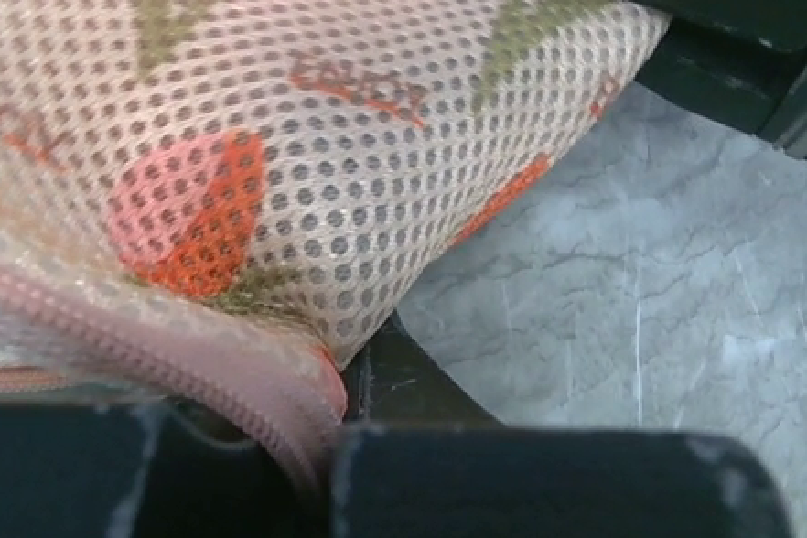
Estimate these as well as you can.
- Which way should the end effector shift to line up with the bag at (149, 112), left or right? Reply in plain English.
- To grasp the bag at (149, 112), the jaws have to slide left.
